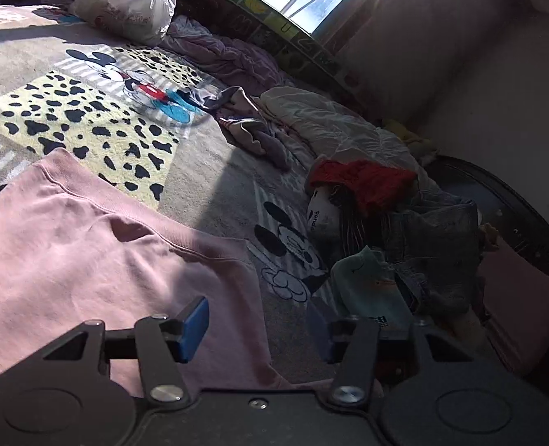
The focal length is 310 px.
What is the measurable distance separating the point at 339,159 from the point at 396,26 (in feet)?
4.078

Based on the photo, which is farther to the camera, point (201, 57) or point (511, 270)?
point (201, 57)

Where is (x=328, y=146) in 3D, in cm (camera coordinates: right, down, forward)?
(18.0, -25.5, 99.3)

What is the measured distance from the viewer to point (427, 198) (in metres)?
0.630

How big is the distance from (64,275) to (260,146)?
0.627 m

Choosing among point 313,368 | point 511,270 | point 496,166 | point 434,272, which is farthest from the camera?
point 496,166

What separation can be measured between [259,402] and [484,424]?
0.050 metres

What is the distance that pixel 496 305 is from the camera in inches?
32.02

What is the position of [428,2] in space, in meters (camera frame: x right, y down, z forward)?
(0.978, -1.379, 1.362)

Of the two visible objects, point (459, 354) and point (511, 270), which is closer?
point (459, 354)

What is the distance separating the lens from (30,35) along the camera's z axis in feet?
1.482

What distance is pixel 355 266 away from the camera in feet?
1.629

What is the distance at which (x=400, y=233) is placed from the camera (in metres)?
0.580

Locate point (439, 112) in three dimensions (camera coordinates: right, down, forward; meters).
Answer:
(1.088, -0.726, 1.715)

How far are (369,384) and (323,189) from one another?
633mm

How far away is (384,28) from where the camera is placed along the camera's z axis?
58.43 inches

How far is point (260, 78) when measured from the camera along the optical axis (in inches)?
48.94

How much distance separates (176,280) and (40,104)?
0.353 meters

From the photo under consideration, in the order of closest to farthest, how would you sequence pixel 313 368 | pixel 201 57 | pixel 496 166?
pixel 313 368 → pixel 201 57 → pixel 496 166

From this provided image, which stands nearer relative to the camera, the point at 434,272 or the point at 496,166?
the point at 434,272

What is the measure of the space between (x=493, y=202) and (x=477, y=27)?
1354mm

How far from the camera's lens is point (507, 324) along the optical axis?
2.465 feet

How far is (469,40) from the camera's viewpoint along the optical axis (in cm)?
150.2
